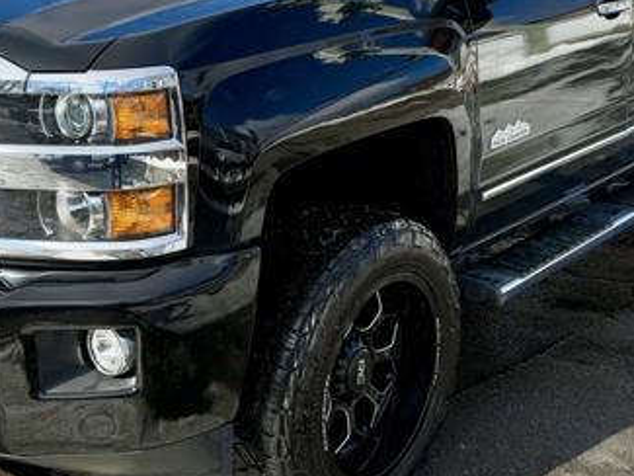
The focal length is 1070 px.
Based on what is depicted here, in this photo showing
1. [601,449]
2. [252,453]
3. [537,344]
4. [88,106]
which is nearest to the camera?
[88,106]

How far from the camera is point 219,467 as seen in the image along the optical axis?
2453 millimetres

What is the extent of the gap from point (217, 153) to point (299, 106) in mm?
278

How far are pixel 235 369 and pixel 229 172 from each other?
43 centimetres

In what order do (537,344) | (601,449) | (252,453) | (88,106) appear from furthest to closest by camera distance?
(537,344), (601,449), (252,453), (88,106)

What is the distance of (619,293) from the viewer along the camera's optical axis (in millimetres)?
4729

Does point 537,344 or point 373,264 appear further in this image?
point 537,344

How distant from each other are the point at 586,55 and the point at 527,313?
124cm

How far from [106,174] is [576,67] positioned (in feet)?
6.52

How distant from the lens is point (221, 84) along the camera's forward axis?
2.27 metres

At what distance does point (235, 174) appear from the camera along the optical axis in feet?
7.48

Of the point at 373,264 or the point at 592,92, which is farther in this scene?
the point at 592,92

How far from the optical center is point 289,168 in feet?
8.00

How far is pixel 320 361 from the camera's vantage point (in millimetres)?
2553

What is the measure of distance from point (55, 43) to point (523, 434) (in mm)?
2035

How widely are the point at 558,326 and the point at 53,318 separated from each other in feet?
8.70

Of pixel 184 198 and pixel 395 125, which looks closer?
pixel 184 198

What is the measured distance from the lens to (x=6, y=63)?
2.11 meters

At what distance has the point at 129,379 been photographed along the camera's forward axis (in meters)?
2.22

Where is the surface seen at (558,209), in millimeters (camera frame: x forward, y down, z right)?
(3959, -106, 878)

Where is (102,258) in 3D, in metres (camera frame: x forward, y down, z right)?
(2.17, 0.04, -0.44)

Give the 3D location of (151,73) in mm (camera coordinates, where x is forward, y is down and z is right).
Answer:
(2150, -337, -339)

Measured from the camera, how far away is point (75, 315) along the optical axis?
6.97 ft
